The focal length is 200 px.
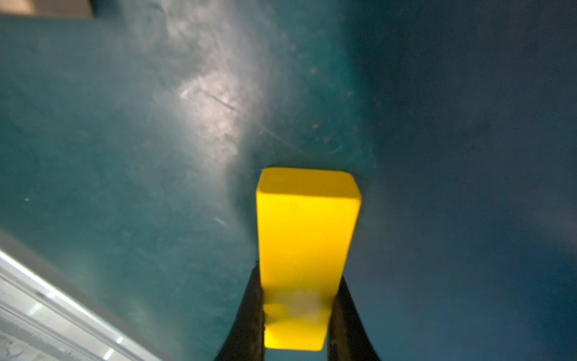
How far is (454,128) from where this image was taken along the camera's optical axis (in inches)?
2.37

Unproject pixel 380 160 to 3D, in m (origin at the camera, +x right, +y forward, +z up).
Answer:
(0.030, 0.066, 0.005)

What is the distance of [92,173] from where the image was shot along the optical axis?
7.1 centimetres

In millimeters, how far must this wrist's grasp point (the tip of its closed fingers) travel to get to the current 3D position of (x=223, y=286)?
33

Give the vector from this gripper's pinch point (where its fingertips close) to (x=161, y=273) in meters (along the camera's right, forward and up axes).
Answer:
(-0.061, 0.002, 0.007)

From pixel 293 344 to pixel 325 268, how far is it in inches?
1.93

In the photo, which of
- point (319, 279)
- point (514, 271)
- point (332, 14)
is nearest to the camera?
point (332, 14)

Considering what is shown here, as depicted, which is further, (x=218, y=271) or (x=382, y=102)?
(x=218, y=271)

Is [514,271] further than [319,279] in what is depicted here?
Yes

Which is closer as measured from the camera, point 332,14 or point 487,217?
point 332,14

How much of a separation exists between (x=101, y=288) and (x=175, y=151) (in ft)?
0.31

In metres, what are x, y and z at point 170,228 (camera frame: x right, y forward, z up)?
(-0.048, 0.083, -0.020)

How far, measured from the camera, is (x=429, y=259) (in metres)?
0.09

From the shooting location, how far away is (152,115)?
61mm

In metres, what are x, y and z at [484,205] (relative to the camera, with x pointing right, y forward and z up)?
(0.072, 0.073, -0.010)

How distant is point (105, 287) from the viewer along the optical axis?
0.10 metres

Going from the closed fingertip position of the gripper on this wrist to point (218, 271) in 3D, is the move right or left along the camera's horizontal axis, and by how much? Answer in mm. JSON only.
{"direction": "left", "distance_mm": 33}

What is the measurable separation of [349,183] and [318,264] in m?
0.03

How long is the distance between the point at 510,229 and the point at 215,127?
0.12 metres

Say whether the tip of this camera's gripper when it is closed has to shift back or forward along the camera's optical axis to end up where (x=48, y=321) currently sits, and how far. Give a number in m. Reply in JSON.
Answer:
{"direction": "forward", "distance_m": 0.025}

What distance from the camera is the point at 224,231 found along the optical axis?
0.08 meters

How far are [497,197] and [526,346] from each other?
12.4 cm

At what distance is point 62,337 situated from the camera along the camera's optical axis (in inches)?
5.12

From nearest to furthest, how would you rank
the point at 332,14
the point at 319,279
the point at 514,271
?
the point at 332,14 → the point at 319,279 → the point at 514,271

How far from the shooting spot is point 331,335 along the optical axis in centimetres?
6.1

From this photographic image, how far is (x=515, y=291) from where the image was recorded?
0.321 ft

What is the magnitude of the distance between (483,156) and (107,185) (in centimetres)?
12.9
